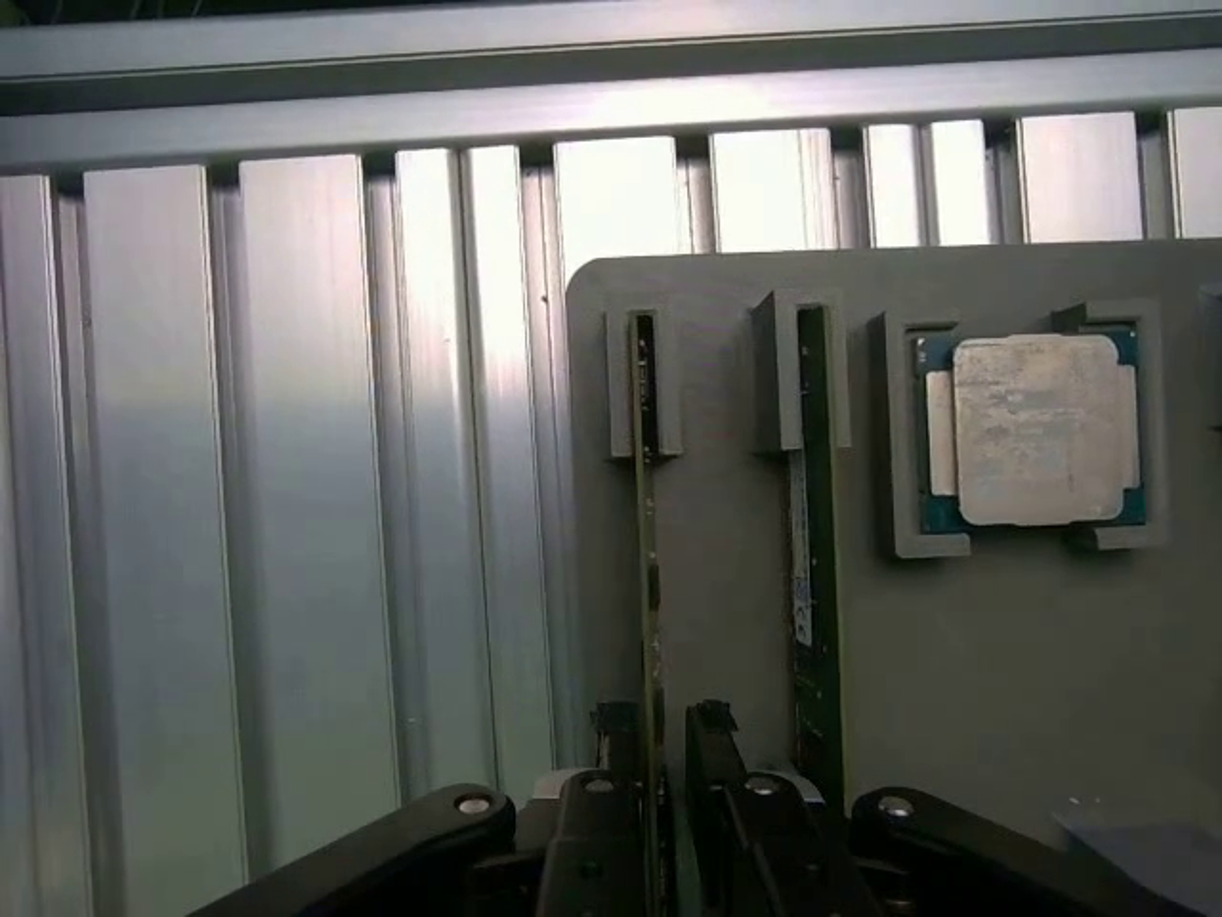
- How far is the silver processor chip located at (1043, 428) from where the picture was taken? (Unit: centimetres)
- Approx. 16.9 centimetres
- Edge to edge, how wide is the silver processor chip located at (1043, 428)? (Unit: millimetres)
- Approx. 41 millimetres
